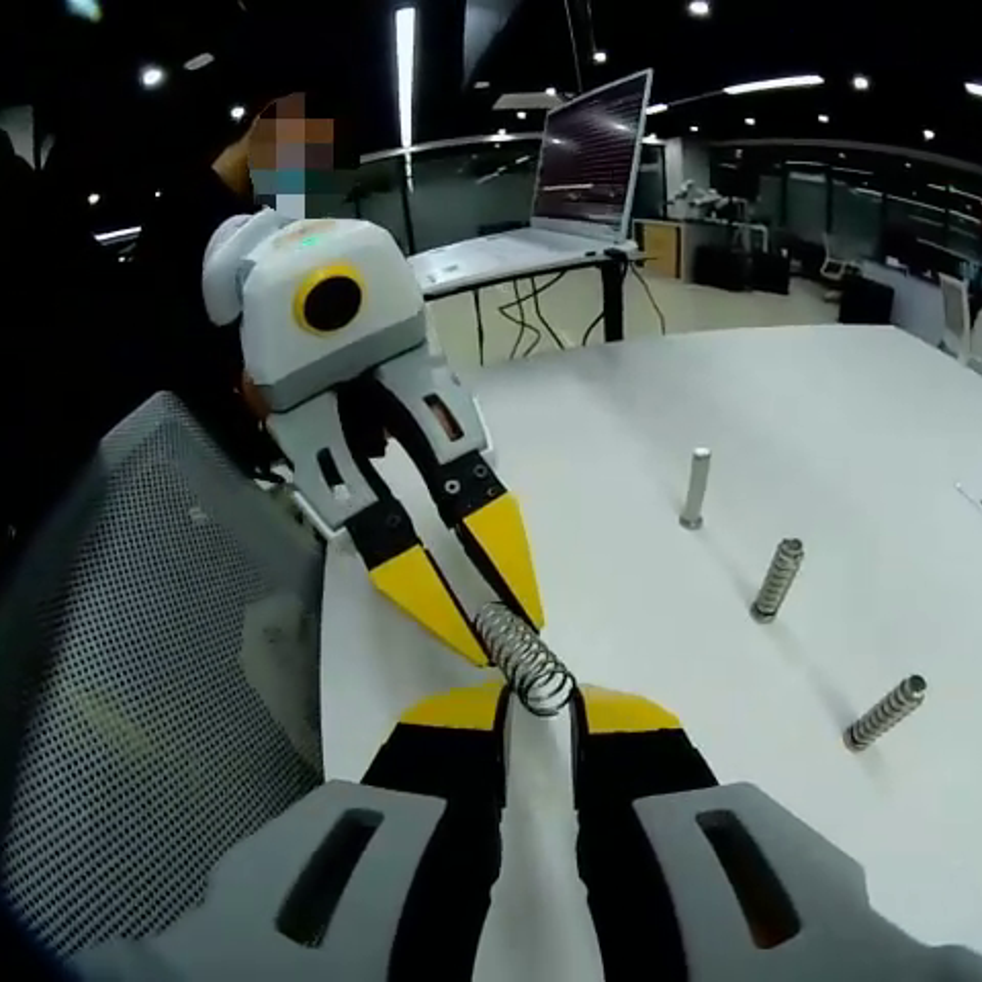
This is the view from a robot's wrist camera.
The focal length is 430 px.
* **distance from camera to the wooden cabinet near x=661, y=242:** 422.5 cm
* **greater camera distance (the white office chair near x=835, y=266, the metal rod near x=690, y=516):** the white office chair
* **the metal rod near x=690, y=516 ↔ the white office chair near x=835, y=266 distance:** 508.0 cm
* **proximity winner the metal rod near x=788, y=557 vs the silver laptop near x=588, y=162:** the metal rod
